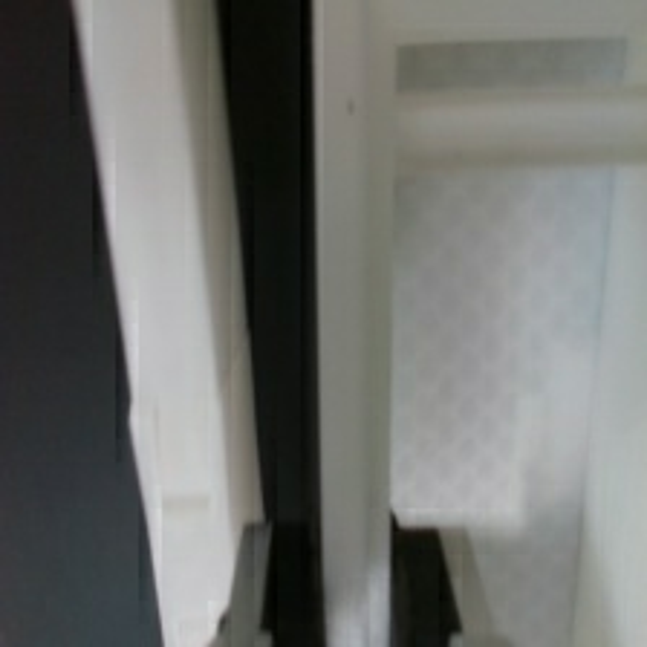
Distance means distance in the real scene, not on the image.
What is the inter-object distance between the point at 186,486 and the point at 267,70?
0.224 ft

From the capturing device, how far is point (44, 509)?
5.93 inches

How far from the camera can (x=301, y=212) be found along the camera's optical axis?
0.127m

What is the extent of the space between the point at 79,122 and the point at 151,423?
5.1 centimetres

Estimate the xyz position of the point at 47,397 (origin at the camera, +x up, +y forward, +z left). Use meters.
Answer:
(-0.014, 0.143, 0.088)

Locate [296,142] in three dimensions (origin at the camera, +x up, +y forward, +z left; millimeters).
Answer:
(27, 125, 9)

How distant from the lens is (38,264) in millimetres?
136

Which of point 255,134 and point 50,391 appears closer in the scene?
point 255,134

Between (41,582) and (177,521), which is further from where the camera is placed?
(41,582)

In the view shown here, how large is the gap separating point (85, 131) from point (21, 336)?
0.043 metres

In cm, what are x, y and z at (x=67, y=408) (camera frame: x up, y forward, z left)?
(-1.6, 14.4, 8.2)

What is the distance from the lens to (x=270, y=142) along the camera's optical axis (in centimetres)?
12.4

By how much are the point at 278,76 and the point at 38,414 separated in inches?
3.83

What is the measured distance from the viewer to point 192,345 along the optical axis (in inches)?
4.74

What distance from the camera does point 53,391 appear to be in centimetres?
14.3

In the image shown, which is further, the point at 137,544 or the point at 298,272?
the point at 137,544

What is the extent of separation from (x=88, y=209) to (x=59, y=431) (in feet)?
0.142

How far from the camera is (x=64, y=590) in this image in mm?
156

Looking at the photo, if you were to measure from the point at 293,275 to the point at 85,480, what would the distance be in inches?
3.14

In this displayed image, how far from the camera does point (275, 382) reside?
0.135m

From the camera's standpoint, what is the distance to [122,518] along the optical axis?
0.149m
